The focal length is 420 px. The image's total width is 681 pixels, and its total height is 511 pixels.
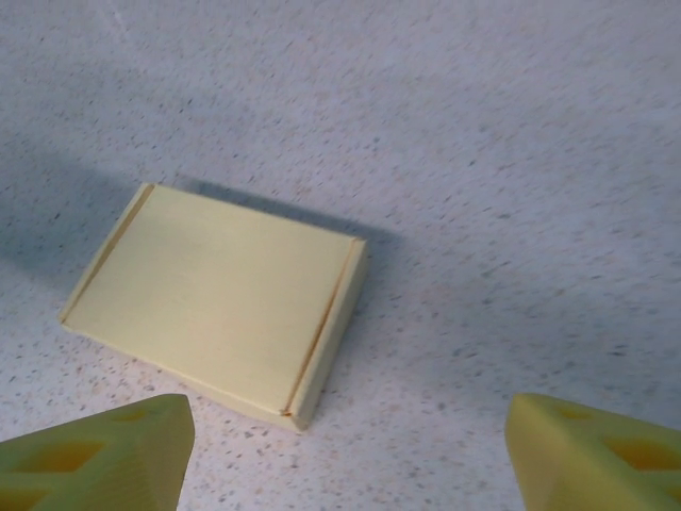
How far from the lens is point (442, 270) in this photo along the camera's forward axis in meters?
0.26

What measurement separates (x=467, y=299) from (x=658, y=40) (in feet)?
0.86

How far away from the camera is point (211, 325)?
0.728 feet

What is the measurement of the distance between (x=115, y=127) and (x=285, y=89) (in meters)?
0.15

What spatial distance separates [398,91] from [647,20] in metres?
0.20

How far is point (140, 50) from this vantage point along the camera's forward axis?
39.8 centimetres

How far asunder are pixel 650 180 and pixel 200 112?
34.0 cm

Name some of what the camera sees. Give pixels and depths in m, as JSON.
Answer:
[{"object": "paper box", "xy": [213, 298], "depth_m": 0.229}]

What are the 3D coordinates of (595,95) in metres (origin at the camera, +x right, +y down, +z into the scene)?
(0.187, -0.121, 0.304)

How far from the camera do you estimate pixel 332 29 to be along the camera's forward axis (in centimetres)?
37.3

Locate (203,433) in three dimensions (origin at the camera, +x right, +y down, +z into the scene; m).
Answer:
(-0.081, 0.102, 0.242)

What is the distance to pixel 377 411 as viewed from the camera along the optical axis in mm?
234

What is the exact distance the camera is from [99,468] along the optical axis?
0.06m

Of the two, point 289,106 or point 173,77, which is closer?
point 289,106

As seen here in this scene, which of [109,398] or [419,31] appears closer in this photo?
[109,398]

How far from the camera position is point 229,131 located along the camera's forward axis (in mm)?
338

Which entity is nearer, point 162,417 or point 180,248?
point 162,417

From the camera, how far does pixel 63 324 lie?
9.22 inches
